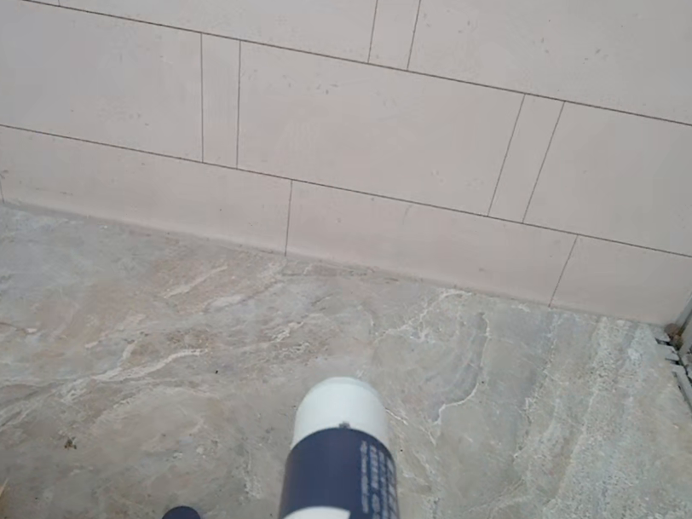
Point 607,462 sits 18.1 inches from the camera.
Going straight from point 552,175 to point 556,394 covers 8.1 inches.
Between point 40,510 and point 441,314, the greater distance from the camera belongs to point 441,314.
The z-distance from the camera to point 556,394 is 20.3 inches.
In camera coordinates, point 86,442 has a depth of 15.9 inches.
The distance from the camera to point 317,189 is 24.7 inches.
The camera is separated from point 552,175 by 23.2 inches.
